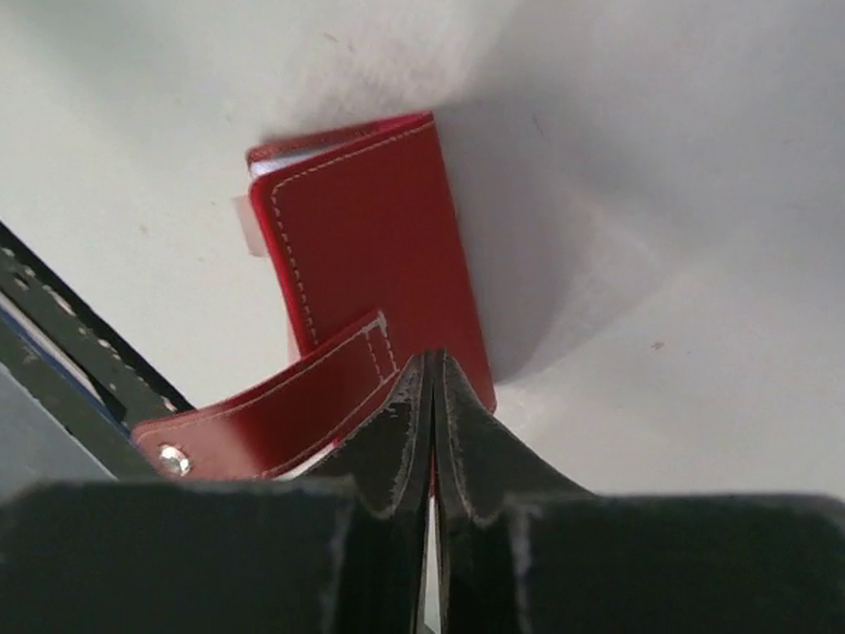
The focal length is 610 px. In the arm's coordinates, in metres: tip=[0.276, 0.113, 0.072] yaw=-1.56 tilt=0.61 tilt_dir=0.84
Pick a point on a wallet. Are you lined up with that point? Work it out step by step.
Wallet: pixel (348, 196)
Where the gripper would land if it went straight down: (522, 265)
Offset right in the image ≈ -0.033 m
Offset up in the image ≈ 0.033 m
Image right, in the arm's axes = (cos(yaw), sin(yaw)) = (cos(-1.56), sin(-1.56)) = (0.011, -1.000)
Image up, in the arm's axes = (-sin(yaw), cos(yaw)) = (1.000, 0.011)
Move = offset right × image right + offset up × image up = -0.033 × (0.011, -1.000) + 0.033 × (1.000, 0.011) = (0.033, 0.033) m
Goal = tip + move = (0.276, 0.113) + (0.033, 0.033) = (0.309, 0.146) m
Length of the move = √(0.033² + 0.033²) = 0.047 m
Lined up (within 0.02 m)? 0.047 ≥ 0.02, so no
